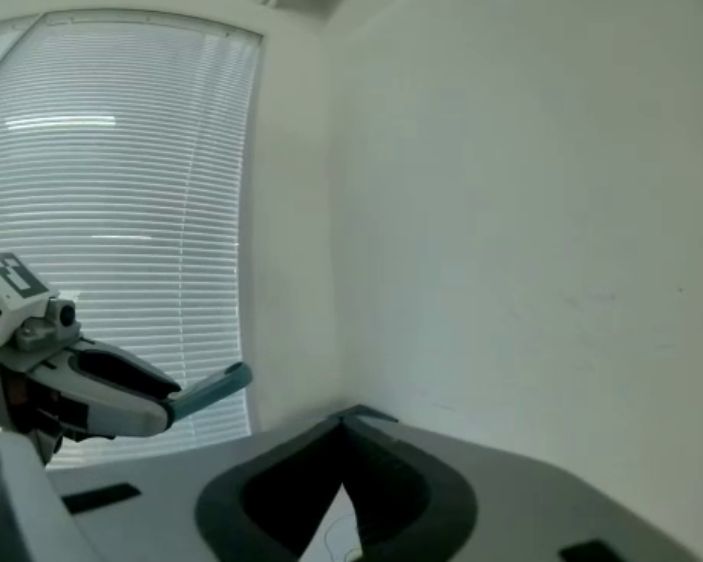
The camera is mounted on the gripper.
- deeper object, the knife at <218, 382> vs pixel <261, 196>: Pixel <261, 196>
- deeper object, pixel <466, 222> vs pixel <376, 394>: Pixel <376, 394>
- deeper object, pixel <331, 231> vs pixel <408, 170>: Pixel <331, 231>
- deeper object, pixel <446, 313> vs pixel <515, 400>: Pixel <446, 313>
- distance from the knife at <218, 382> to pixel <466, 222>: 0.425 m
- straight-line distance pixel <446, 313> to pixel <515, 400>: 0.191 m
